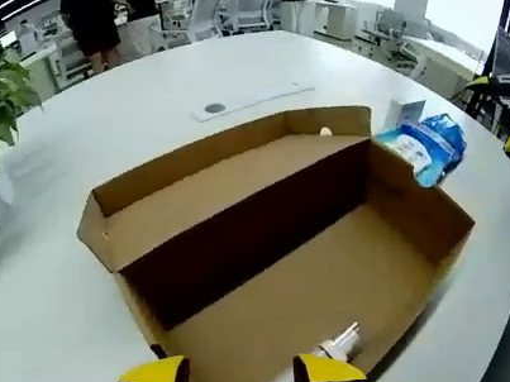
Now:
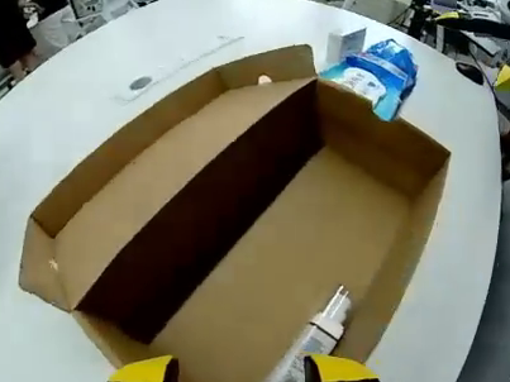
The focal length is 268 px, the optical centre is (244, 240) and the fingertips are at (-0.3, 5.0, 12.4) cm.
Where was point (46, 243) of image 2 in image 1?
[100, 217]
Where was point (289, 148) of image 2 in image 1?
[334, 196]
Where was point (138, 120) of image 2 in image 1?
[208, 140]
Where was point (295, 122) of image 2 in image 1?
[344, 174]
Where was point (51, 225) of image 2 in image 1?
[107, 205]
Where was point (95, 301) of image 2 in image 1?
[137, 273]
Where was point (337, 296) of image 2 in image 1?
[349, 330]
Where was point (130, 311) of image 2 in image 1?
[162, 295]
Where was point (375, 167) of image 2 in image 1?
[406, 228]
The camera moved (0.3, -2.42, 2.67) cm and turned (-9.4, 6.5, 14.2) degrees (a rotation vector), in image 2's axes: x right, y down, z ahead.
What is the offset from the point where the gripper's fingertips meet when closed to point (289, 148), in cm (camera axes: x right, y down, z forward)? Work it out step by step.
In image 1: (334, 196)
Lens distortion: small
Without the rotation = (334, 196) rotated by (9.4, -6.5, -14.2) degrees = (286, 134)
Shift in y = 134 - 148 = -14 px
Pixels from centre = 134 - 240 = -106 px
Depth = (focal length × move down - pixels from centre × move ahead) / shift = (268 × (-2.42) - (-106) × 2.67) / (-14) = (-648.56 - (-283.02)) / (-14) = -365.54 / (-14) = 26.1 cm
Right of the camera ≈ 4.6 cm
Down from the camera ≈ -9.5 cm
From the fingertips = (right, down, depth) - fingertips = (4.6, -9.5, 26.1) - (-0.3, 5.0, 12.4) = (4.9, -14.5, 13.7) cm
Between the fingers? no
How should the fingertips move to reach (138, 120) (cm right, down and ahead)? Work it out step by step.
In image 1: (208, 140)
Lens distortion: too large to triangulate
Depth ≈ 27.0 cm
Right of the camera ≈ -12.2 cm
Down from the camera ≈ -13.9 cm
From the fingertips = (right, down, depth) - fingertips = (-12.2, -13.9, 27.0) - (-0.3, 5.0, 12.4) = (-11.9, -18.9, 14.6) cm
Between the fingers? no
